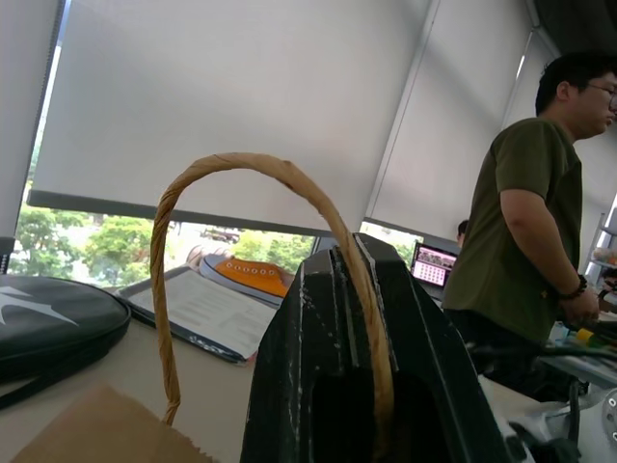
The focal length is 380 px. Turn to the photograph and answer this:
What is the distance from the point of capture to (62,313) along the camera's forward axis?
423mm

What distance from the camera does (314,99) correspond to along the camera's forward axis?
3.303 ft

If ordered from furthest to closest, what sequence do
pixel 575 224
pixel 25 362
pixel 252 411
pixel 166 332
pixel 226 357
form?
pixel 575 224 > pixel 226 357 > pixel 25 362 > pixel 166 332 > pixel 252 411

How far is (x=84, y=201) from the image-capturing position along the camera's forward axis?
24.01 inches

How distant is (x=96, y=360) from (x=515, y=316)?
3.330 ft

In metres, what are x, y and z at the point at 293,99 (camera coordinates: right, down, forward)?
(-0.036, -0.332, 0.957)

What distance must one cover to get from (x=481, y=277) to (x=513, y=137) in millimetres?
388

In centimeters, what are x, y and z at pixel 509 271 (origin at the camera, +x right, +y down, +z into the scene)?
(54.7, 10.6, 103.5)

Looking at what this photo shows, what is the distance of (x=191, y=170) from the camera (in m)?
0.086

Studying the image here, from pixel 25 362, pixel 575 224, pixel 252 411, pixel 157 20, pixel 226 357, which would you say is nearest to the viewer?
pixel 252 411

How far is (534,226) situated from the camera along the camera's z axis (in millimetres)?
938

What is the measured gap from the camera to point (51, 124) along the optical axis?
0.564 metres

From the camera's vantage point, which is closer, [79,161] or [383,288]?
[383,288]

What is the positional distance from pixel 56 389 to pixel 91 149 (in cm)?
40.5

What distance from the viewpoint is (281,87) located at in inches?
36.19

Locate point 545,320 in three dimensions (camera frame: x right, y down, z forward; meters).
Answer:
(0.660, 0.246, 1.057)

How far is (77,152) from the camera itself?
60.3 centimetres

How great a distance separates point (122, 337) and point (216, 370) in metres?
0.122

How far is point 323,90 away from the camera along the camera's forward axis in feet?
3.351

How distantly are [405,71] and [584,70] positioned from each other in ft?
1.672

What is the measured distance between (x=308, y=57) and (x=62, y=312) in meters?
0.795

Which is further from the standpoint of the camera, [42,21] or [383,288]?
[42,21]
